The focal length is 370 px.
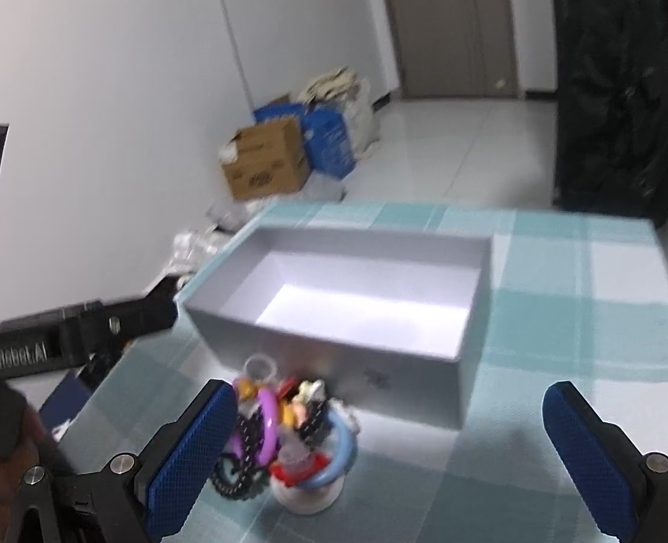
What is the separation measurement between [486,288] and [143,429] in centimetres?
25.9

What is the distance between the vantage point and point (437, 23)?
1.954 m

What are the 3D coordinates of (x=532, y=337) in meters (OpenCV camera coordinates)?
(0.127, 0.043, 0.210)

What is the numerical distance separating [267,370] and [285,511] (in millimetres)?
90

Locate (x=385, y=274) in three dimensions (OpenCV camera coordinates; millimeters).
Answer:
(37, 2, 261)

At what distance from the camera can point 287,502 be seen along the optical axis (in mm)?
169

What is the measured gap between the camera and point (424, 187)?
4.286ft

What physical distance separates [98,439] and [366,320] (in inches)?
9.55

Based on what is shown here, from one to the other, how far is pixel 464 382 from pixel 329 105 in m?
1.488

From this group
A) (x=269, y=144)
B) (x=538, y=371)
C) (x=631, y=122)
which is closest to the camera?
(x=538, y=371)

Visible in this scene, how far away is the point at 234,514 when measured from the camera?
169 mm

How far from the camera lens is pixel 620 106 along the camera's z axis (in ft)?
0.976

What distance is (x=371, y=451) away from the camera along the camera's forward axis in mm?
184

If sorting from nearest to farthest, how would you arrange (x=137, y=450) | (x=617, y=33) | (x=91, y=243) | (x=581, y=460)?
(x=581, y=460) → (x=137, y=450) → (x=617, y=33) → (x=91, y=243)

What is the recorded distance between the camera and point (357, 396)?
0.196 m

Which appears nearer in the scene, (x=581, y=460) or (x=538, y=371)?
(x=581, y=460)

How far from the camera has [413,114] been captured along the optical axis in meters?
2.094

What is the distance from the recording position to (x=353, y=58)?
194.8 cm

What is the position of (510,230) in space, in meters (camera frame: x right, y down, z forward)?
(0.159, -0.038, 0.307)

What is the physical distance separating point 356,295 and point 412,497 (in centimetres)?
16.3

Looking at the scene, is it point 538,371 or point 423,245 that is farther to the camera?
point 423,245

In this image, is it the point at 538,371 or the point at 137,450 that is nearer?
the point at 538,371
